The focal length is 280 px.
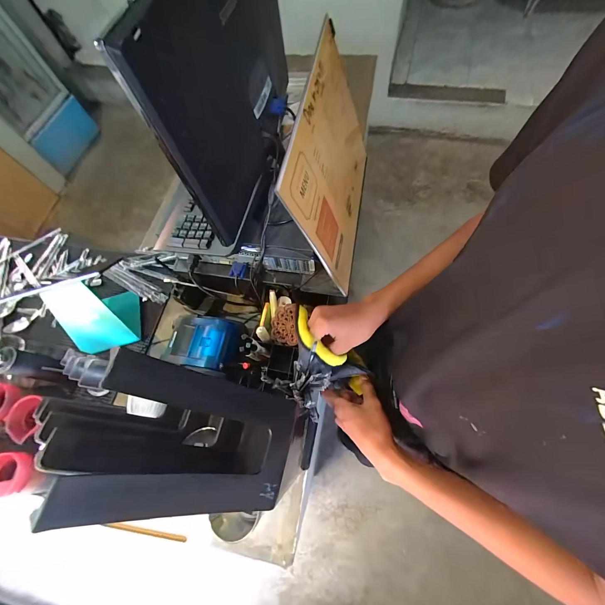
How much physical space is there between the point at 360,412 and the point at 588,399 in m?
0.303

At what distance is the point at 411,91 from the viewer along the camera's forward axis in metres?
2.008

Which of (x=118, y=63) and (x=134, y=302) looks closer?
(x=118, y=63)

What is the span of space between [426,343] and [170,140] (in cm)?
35.0

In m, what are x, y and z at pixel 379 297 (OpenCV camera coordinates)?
(0.125, -0.008, 0.449)

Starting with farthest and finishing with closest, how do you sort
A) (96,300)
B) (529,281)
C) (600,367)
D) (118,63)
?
(96,300), (118,63), (529,281), (600,367)

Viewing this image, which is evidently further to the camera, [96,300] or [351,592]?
[351,592]

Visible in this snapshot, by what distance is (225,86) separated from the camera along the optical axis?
15.43 inches

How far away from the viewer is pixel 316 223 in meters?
0.447

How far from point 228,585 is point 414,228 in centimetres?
227.8

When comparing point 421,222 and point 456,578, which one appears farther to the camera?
point 421,222

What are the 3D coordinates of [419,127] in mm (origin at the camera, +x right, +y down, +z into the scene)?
(878, -1315, 2094)

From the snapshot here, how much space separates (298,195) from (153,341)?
0.548 m

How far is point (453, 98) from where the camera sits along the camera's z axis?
2006 millimetres

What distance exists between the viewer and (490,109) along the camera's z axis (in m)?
1.929

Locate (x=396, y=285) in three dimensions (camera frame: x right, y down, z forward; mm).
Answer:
(151, -28, 450)

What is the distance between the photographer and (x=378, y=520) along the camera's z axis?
1249mm

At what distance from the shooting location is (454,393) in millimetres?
280

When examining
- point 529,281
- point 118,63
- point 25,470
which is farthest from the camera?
point 25,470

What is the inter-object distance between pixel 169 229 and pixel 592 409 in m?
0.616

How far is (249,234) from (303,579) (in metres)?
1.504

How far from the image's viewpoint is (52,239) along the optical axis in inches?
34.82

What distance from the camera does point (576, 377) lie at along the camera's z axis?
0.538ft
